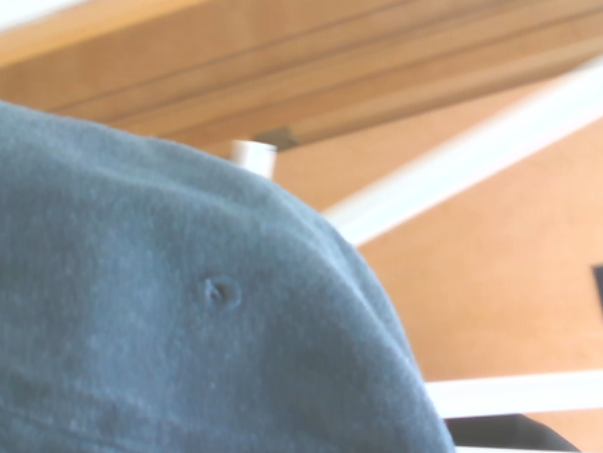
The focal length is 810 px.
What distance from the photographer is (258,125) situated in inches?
61.72

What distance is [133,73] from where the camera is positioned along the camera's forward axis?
1.597 metres

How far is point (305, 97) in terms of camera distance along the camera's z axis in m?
1.554

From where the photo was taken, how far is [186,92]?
5.191 ft

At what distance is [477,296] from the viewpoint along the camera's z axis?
66.45 inches

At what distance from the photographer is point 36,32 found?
725 mm

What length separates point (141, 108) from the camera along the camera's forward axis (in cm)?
159.7
